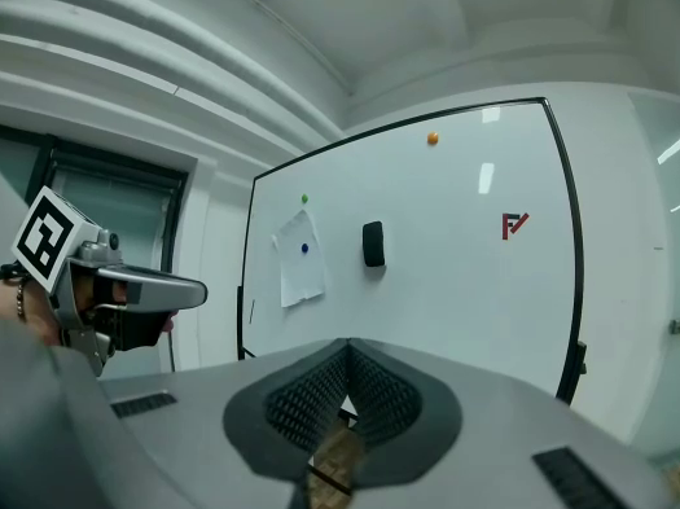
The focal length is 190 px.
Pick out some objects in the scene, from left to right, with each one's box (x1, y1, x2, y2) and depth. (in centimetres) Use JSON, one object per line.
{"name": "whiteboard", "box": [238, 98, 583, 395], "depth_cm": 41.3}
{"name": "white paper sheet", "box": [272, 210, 325, 307], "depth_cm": 66.0}
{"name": "black whiteboard eraser", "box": [363, 221, 385, 267], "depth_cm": 48.6}

